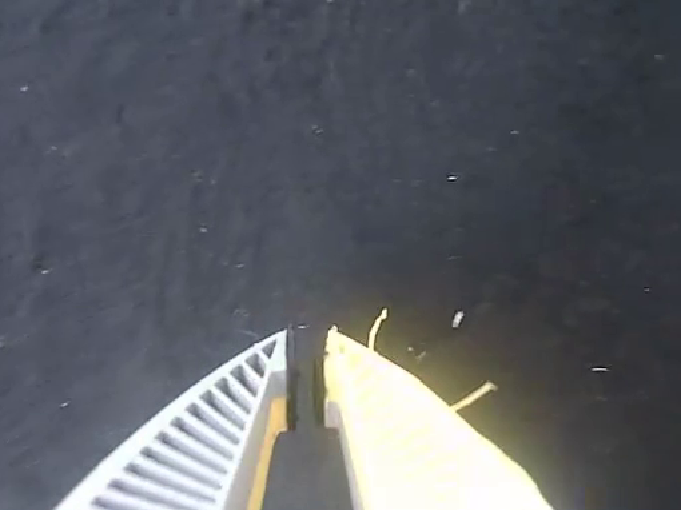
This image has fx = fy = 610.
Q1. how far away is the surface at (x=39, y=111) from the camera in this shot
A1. 0.164 meters

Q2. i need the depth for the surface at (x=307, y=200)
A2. 0.158 meters

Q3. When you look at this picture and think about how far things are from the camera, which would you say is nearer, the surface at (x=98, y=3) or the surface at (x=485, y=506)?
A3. the surface at (x=485, y=506)

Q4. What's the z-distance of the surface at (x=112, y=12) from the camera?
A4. 0.166 meters

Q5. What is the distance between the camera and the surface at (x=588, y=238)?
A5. 0.152 meters

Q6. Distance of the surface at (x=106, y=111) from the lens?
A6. 0.163 meters

